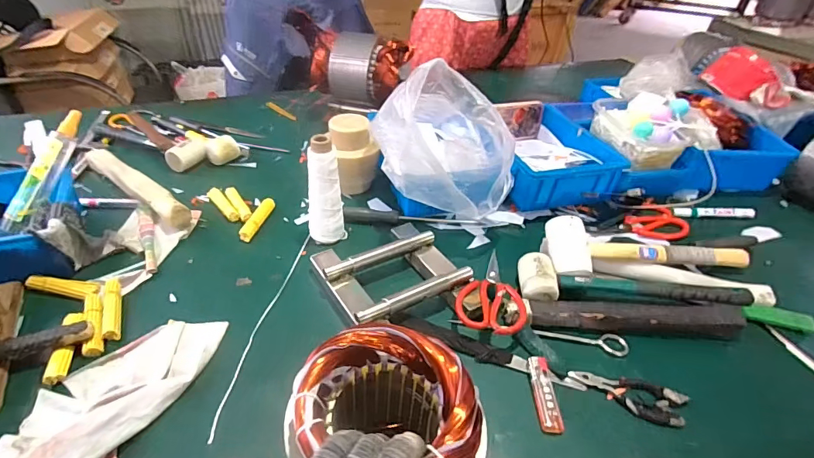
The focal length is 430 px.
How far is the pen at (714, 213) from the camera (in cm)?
75.7
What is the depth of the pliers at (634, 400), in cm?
49.3
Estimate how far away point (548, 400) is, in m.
0.484
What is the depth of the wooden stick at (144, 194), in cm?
77.4
